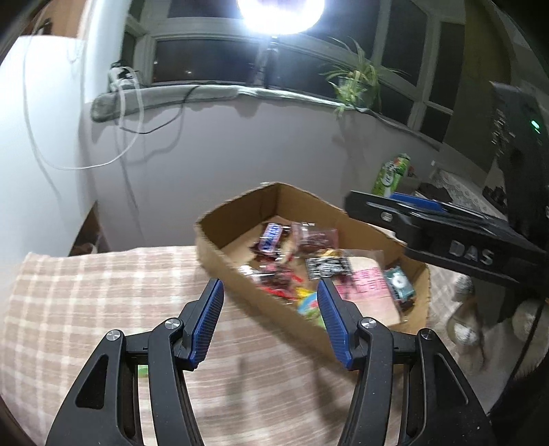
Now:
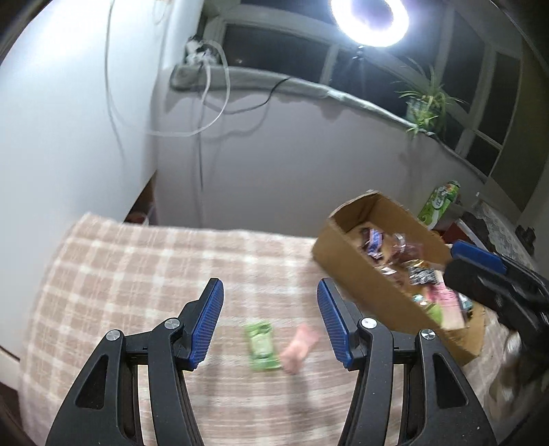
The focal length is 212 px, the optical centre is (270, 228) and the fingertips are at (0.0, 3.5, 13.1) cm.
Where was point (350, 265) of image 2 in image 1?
[221, 269]
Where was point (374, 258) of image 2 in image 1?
[269, 256]
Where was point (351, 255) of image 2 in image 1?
[217, 259]
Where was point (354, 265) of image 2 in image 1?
[224, 269]
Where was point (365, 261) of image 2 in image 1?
[227, 264]
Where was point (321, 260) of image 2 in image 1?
[206, 267]
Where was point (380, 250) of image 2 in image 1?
[278, 246]
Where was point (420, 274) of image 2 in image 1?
[323, 267]
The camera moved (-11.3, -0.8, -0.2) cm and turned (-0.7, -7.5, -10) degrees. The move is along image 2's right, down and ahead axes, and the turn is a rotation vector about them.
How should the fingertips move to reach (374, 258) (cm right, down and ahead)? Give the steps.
Match in image 1: (269, 256)
Lens distortion: too large to triangulate
Depth by eye ≈ 25.9 cm
Right of the camera ≈ 14.0 cm
Down from the camera ≈ 4.1 cm
From the fingertips = (right, down, depth) − fingertips = (14.0, 4.1, 25.9) − (0.0, 3.5, 13.1) = (14.0, 0.6, 12.8) cm
Would closing now pinch that exact spot? no
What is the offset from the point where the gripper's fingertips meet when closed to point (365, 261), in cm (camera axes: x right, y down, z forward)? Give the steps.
Match in image 1: (227, 264)
Lens distortion: too large to triangulate
Depth by eye ≈ 19.3 cm
Right of the camera ≈ 9.3 cm
Down from the camera ≈ 3.3 cm
From the fingertips = (right, down, depth) − fingertips = (9.3, 3.3, 19.3) − (0.0, 3.5, 13.1) = (9.3, -0.2, 6.2) cm
Would closing now pinch that exact spot? no
